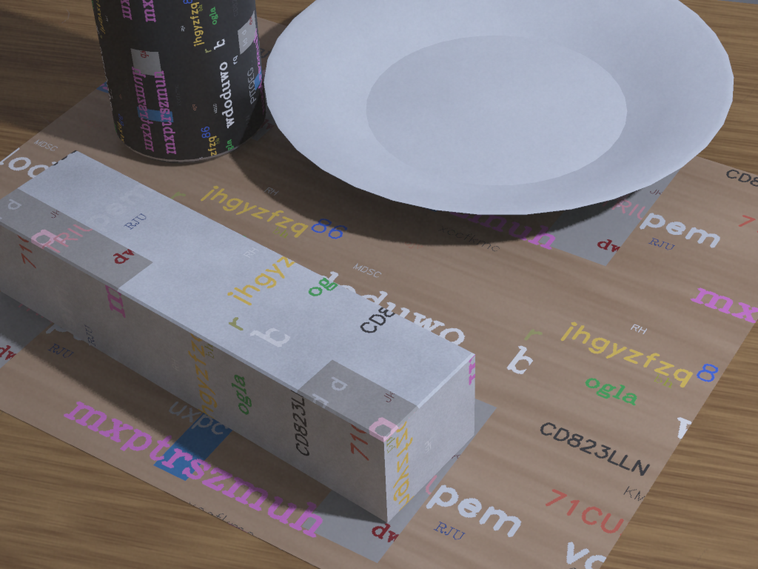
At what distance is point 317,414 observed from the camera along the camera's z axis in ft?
1.54

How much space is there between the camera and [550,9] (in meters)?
0.69

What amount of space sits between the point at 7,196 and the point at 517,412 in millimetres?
204

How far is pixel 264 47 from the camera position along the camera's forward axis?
2.281ft

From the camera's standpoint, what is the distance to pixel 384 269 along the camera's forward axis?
57.5 cm

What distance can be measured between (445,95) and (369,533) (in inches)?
9.55

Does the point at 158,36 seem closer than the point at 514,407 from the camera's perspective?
No

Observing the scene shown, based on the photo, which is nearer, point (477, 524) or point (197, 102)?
point (477, 524)

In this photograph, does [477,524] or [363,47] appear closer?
[477,524]

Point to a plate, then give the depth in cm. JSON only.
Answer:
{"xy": [499, 98], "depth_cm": 65.1}

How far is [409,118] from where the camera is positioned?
0.64 meters

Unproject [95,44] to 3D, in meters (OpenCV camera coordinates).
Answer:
(-0.134, -0.114, 0.703)

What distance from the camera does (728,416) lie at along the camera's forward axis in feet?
1.68

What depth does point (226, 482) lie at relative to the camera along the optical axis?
19.54 inches

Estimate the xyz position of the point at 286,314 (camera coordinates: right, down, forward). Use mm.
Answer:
(-31, 10, 498)

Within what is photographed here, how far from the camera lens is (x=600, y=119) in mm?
637

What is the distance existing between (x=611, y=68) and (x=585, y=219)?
0.10 metres

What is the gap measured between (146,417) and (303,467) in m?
0.06
